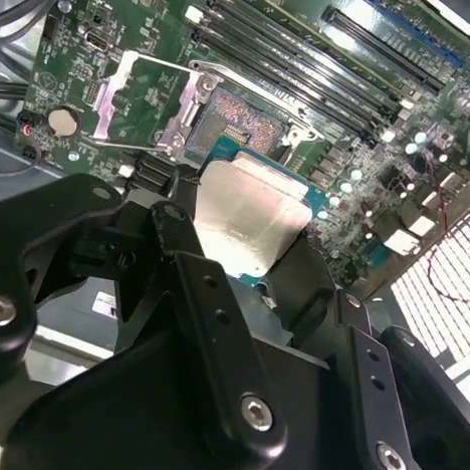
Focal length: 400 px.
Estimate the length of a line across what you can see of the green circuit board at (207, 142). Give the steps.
Actual size: about 33.2 cm
Edge pixels: (18, 142), (469, 142)
Apparent size = 469 - 18 = 451 px
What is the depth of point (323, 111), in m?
0.274
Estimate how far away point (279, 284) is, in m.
0.149
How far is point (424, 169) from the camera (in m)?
0.286
